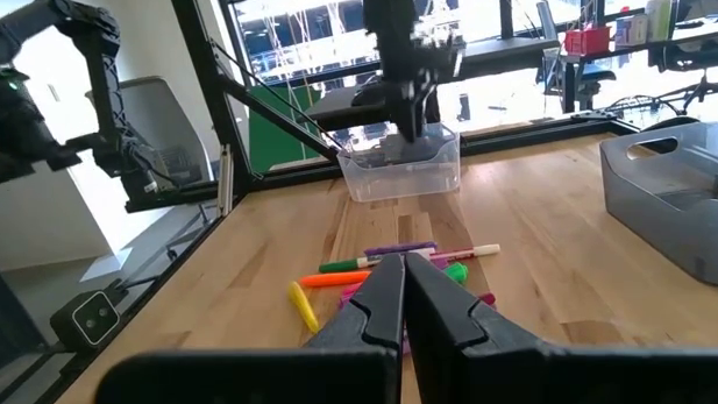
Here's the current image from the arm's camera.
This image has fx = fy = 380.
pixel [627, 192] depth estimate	0.4 metres
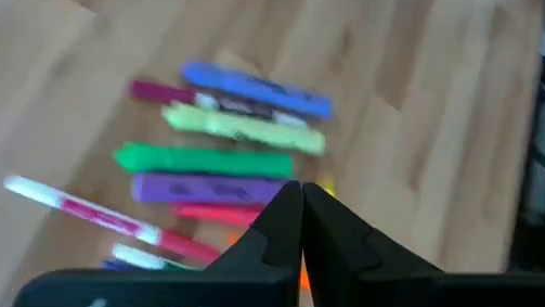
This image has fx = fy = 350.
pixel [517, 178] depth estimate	0.4 metres
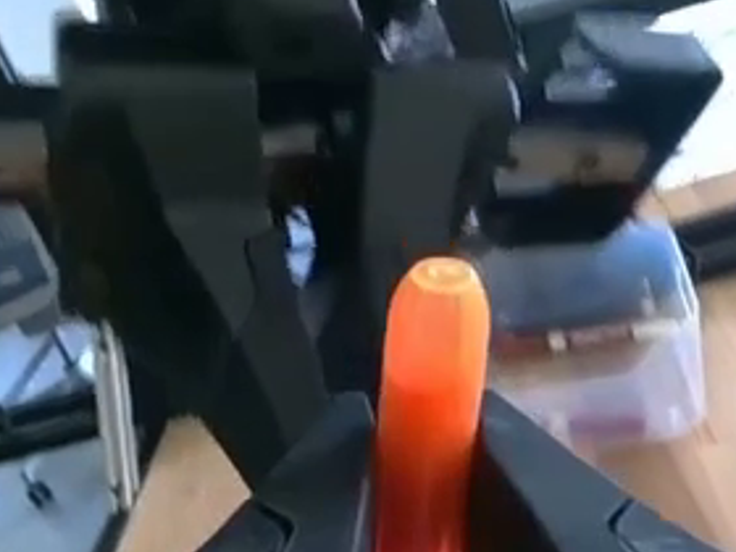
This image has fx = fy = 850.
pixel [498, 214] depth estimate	0.2 metres
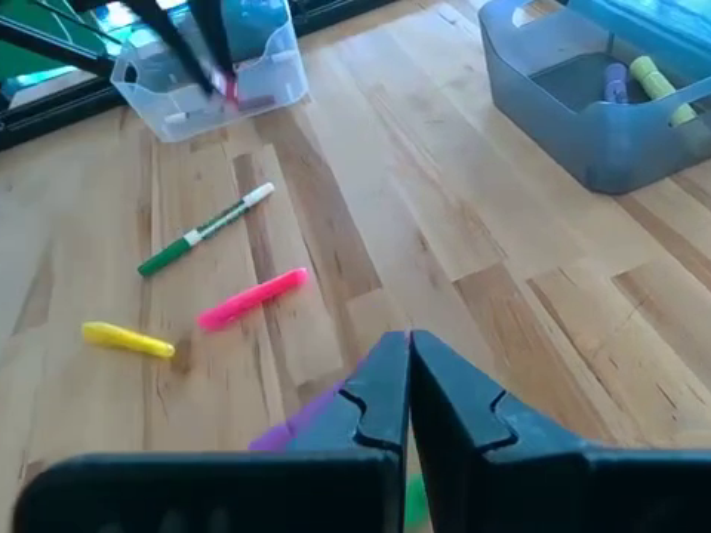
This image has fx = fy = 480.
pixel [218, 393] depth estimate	0.3 metres
